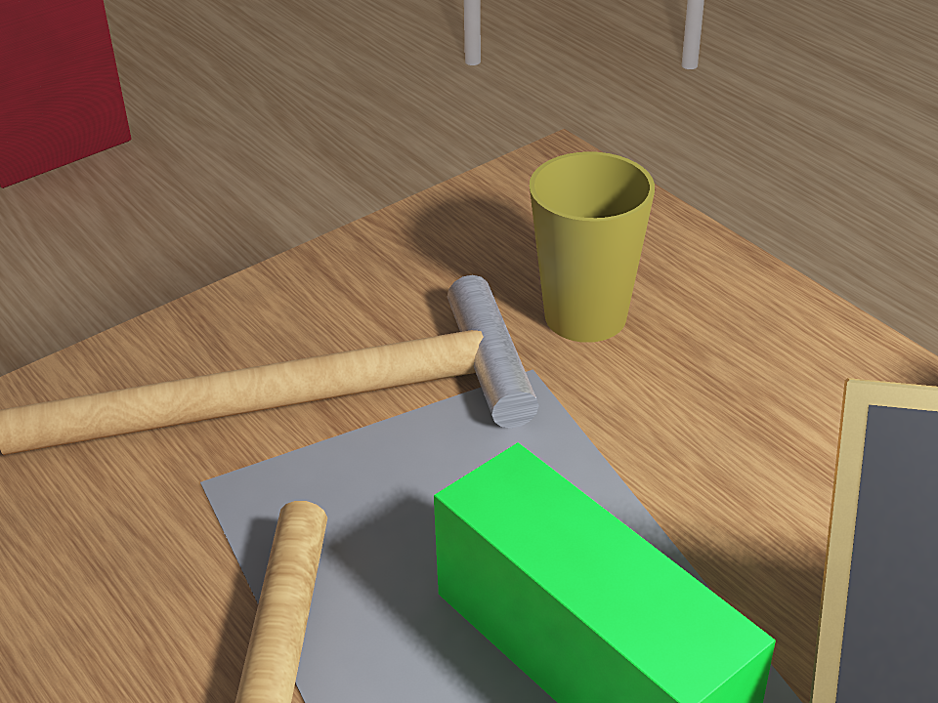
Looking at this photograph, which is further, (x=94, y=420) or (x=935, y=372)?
(x=935, y=372)

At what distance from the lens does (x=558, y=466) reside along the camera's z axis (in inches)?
29.44

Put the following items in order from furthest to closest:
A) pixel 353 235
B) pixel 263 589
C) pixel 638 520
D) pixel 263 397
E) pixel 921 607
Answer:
pixel 353 235 → pixel 263 397 → pixel 638 520 → pixel 263 589 → pixel 921 607

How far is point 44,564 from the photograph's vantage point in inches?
27.63

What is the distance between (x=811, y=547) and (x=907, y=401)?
0.184 m

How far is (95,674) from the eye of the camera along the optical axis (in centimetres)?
64.9

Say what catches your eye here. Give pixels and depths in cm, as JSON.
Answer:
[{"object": "cup", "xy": [589, 247], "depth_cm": 77.4}]

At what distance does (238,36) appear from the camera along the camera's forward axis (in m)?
2.517

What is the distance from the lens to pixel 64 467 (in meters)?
0.756

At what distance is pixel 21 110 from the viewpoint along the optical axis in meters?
2.091

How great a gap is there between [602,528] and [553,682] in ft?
0.243

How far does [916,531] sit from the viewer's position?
0.539 meters

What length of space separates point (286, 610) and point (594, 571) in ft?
0.490

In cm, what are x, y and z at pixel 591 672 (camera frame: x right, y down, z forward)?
(5.3, 13.8, 59.1)

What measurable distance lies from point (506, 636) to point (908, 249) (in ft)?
4.920

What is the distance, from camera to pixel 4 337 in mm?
1863

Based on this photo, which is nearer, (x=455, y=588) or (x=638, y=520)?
(x=455, y=588)

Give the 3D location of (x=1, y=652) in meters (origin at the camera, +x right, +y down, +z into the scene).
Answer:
(-0.224, 0.145, 0.660)
